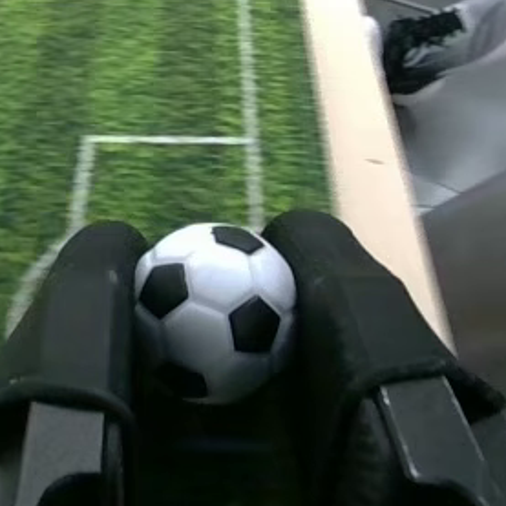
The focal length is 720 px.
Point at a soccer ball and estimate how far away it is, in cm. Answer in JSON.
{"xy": [216, 285], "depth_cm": 7.9}
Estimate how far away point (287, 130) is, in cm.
13.9
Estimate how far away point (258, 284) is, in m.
0.079
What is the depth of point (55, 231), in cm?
12.5
